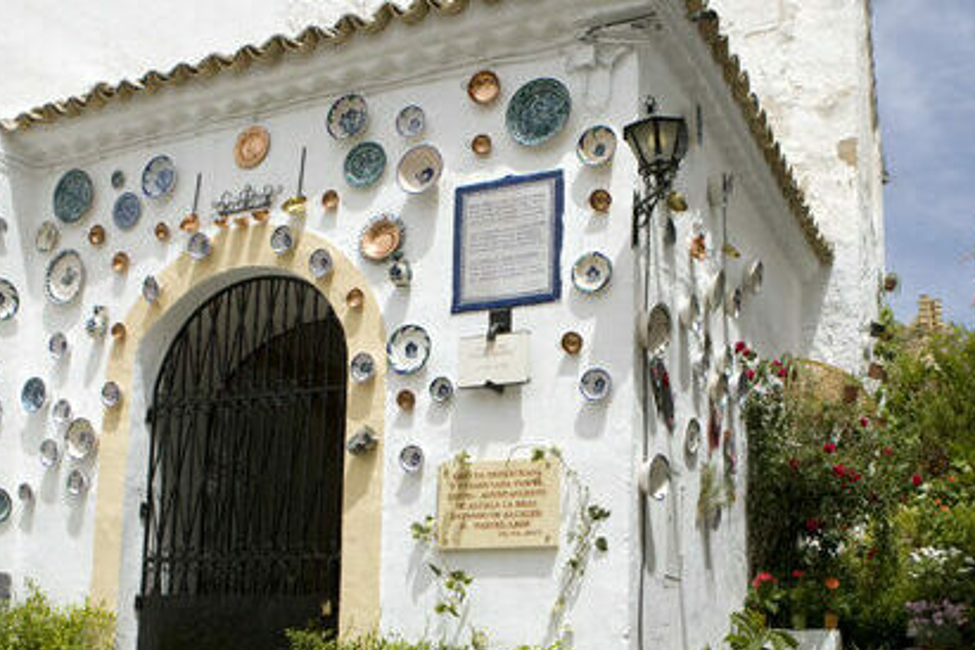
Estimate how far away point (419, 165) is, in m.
6.590
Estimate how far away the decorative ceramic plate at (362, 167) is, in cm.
675.8
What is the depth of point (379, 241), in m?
6.621
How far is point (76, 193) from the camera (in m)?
7.785
